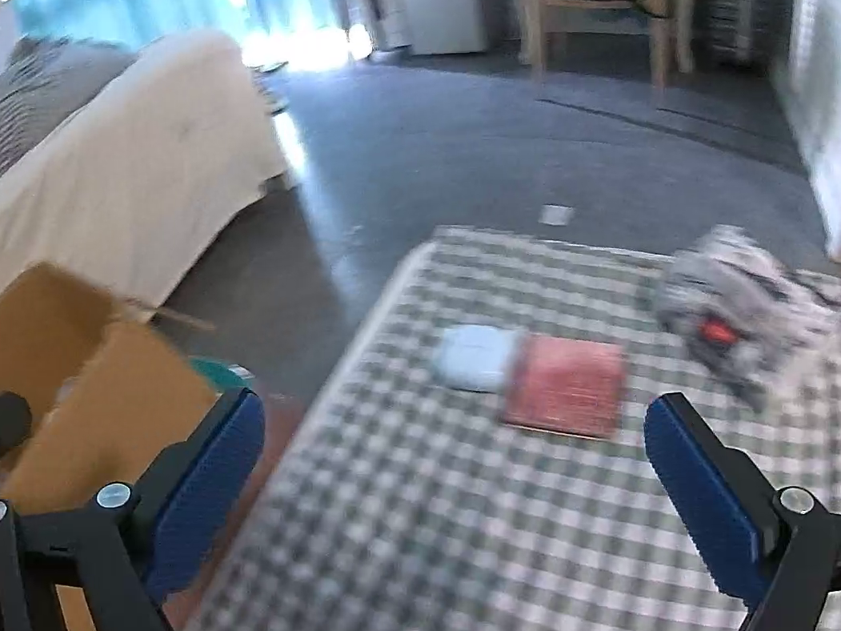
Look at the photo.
Q1. Does the width of the pale blue case at pixel (x=475, y=356) exceed 10 centimeters? Answer in JSON.
A1. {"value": false}

Q2. The pale blue case at pixel (x=475, y=356) and the counter at pixel (x=458, y=559): which is further from the camera? Answer in JSON.
A2. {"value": "pale blue case"}

